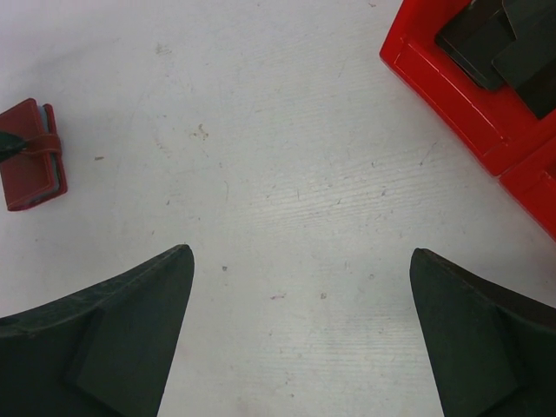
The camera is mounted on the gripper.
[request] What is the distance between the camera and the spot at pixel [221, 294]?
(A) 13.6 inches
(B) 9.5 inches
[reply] (A) 13.6 inches
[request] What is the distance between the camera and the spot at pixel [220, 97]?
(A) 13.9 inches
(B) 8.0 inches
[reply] (A) 13.9 inches
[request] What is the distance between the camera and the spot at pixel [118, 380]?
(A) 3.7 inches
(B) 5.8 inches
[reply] (A) 3.7 inches
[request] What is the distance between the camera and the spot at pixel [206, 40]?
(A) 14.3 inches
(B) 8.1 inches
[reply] (A) 14.3 inches
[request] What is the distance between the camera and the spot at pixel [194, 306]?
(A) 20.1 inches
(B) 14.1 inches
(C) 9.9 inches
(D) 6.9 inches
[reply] (B) 14.1 inches
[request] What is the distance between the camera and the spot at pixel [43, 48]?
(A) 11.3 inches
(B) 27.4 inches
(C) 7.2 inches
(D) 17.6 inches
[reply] (D) 17.6 inches
